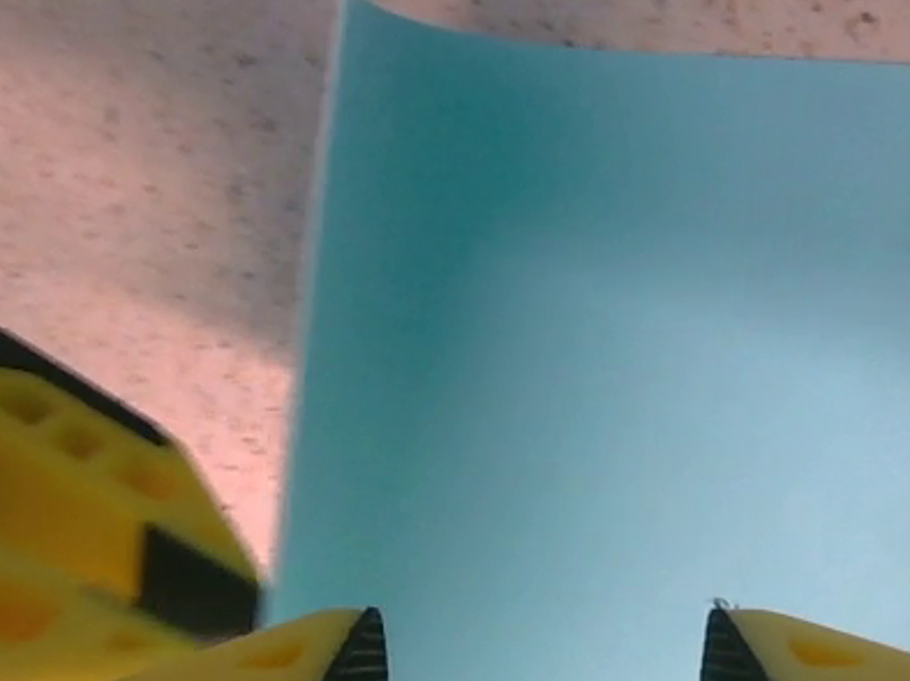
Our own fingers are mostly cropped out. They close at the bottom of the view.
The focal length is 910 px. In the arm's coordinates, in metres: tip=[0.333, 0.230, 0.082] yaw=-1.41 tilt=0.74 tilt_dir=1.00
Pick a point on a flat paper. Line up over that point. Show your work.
Flat paper: at (689, 425)
Spot straight below the gripper: (785, 521)
Gap right in the image ≈ -0.018 m
Gap up in the image ≈ 0.015 m
Image right, in the arm's axes = (cos(yaw), sin(yaw)) = (cos(-1.41), sin(-1.41)) = (0.160, -0.987)
Image up, in the arm's axes = (-sin(yaw), cos(yaw)) = (0.987, 0.160)
Move = gap right × image right + gap up × image up = -0.018 × (0.160, -0.987) + 0.015 × (0.987, 0.160) = (0.012, 0.020) m
New position = tip + move = (0.333, 0.230) + (0.012, 0.020) = (0.345, 0.250) m
Length of the move = √(0.012² + 0.020²) = 0.023 m
Lined up already (within 0.02 m)? 0.023 ≥ 0.02, so no
